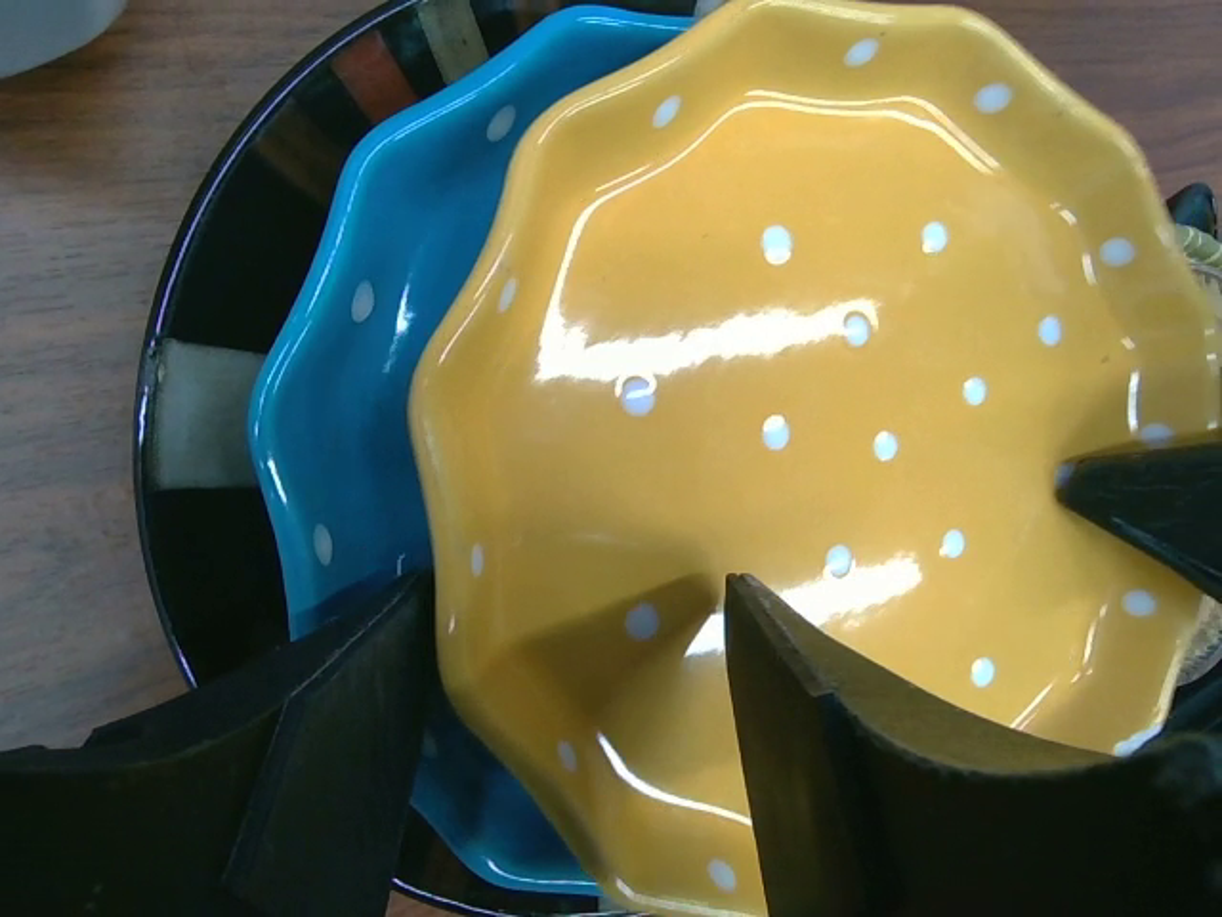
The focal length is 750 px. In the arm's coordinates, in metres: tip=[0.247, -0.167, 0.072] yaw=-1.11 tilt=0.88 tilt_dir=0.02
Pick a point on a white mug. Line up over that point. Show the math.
White mug: pixel (52, 37)
Where the gripper would land: (582, 587)
Error right in the image ≈ -0.085 m
Error up in the image ≈ 0.096 m
Image right, in the arm's axes = (cos(yaw), sin(yaw)) = (cos(-1.11), sin(-1.11)) = (0.445, -0.896)
Image up, in the arm's axes = (-sin(yaw), cos(yaw)) = (0.896, 0.445)
Move = error right × image right + error up × image up = -0.085 × (0.445, -0.896) + 0.096 × (0.896, 0.445) = (0.048, 0.119) m
Target = tip + move = (0.247, -0.167) + (0.048, 0.119) = (0.295, -0.048) m
Distance to move = √(0.048² + 0.119²) = 0.128 m
Lined up to begin with (within 0.02 m)? 0.128 ≥ 0.02, so no
